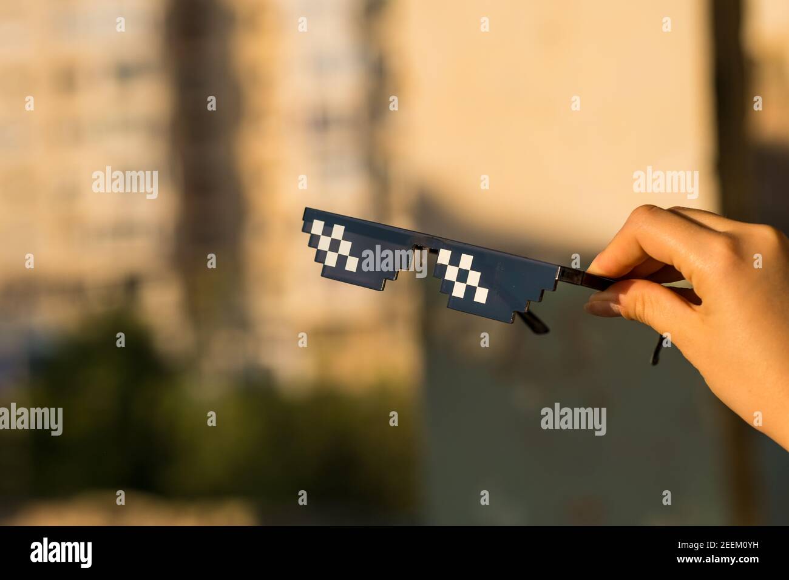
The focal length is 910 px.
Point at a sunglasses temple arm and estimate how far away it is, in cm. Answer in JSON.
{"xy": [599, 286], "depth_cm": 45.4}
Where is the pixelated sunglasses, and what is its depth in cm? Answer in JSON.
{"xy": [453, 267], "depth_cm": 45.3}
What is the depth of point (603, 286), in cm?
45.4
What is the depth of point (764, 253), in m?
0.411
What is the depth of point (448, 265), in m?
0.454
